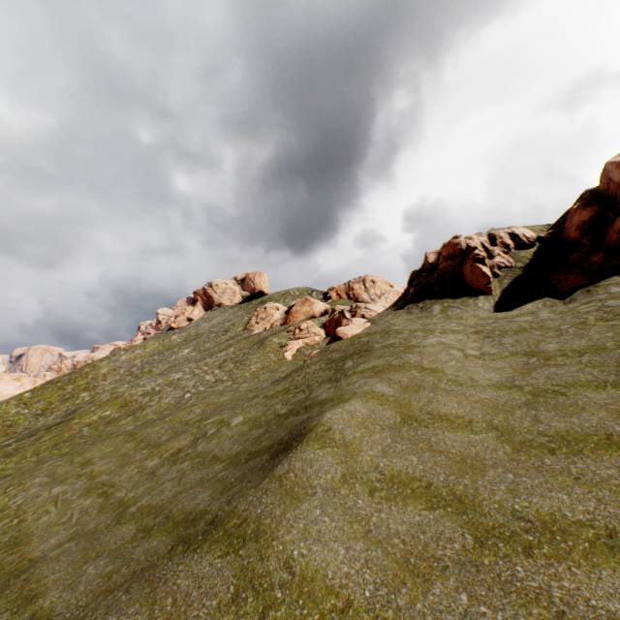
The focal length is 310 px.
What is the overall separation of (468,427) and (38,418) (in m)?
64.6

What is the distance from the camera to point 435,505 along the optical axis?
6.43 meters

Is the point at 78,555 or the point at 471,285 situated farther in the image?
the point at 471,285

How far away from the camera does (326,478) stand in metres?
7.62

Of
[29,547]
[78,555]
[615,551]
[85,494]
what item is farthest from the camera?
[85,494]

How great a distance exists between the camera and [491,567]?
4.88 m

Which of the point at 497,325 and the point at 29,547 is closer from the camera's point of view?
the point at 29,547

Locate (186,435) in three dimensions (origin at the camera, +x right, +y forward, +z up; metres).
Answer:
(-7.64, 19.17, -7.76)

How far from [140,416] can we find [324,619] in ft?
111

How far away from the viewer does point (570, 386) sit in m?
9.84

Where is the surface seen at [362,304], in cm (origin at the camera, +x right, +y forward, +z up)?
(831, 4878, 84)

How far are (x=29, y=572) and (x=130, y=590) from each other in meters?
6.64

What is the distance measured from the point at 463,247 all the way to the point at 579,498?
890 inches

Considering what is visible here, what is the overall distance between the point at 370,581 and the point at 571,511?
3.74 metres

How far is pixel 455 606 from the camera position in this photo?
4.44 metres

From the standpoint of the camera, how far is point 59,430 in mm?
33438

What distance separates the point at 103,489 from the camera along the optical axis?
15.1 meters

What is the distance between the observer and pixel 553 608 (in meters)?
4.08

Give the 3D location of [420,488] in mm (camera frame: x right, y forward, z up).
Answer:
(2494, 6969, -4018)

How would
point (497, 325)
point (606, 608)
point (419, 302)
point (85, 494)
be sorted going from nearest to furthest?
point (606, 608) → point (85, 494) → point (497, 325) → point (419, 302)

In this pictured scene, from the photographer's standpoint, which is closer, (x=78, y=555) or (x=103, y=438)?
(x=78, y=555)

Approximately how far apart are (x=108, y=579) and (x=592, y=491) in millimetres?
10780

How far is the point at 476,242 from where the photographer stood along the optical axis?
2548cm
